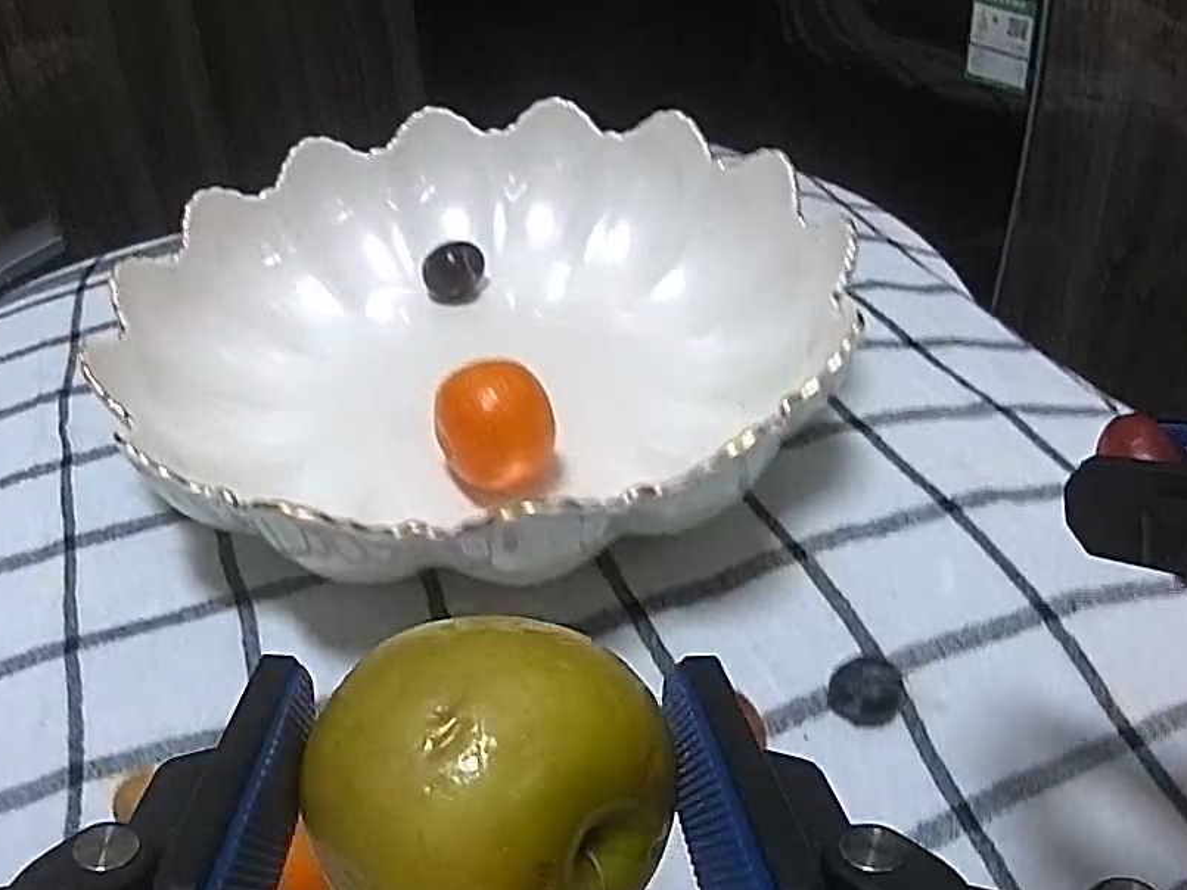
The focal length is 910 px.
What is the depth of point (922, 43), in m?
0.520
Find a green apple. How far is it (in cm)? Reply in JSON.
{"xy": [484, 793], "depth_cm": 9.1}
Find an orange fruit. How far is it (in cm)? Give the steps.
Position in the image: (490, 428)
Opposite edges: (438, 446), (554, 418)
Span in the image = sqrt((554 - 438)^2 + (446 - 418)^2) = 119 px
Actual span ≈ 3.9 cm
Depth = focal length * actual span / span in the image = 910 * 3.9 / 119 = 29.8 cm
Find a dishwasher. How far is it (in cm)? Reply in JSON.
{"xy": [718, 31], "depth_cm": 63.1}
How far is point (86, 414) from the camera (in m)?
0.384
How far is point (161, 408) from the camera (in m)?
0.317
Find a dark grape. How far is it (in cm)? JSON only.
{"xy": [454, 271], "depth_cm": 40.4}
